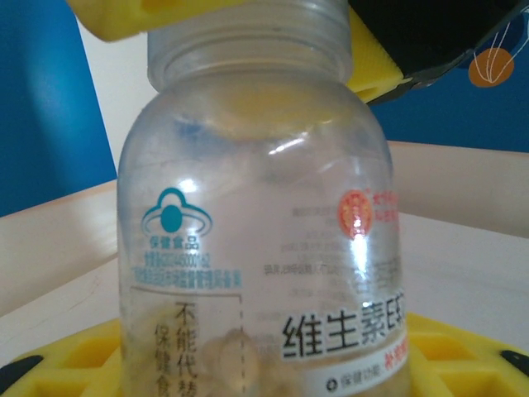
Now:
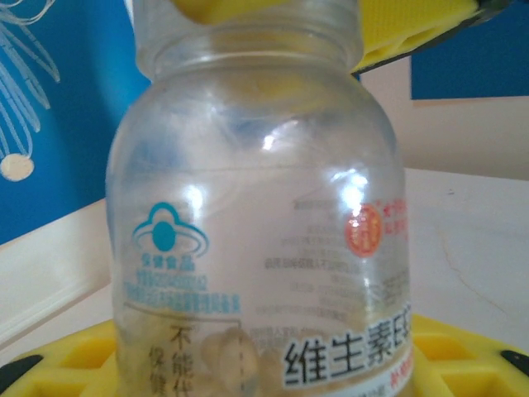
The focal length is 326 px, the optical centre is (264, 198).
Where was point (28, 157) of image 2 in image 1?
out of view
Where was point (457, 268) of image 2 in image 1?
hidden
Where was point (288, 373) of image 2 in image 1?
moved
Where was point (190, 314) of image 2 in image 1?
moved
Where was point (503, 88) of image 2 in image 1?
[434, 137]
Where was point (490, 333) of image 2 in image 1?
hidden
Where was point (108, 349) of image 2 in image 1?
moved
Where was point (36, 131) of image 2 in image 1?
out of view
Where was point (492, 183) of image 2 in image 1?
[421, 222]
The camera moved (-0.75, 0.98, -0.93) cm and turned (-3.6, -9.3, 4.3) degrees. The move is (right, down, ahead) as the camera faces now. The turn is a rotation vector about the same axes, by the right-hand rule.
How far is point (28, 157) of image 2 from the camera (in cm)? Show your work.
Match in image 1: out of view, so can't triangulate
Estimated depth ~ 43.7 cm
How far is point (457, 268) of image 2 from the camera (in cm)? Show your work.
Match in image 1: hidden, so can't triangulate
Estimated depth ~ 39.3 cm
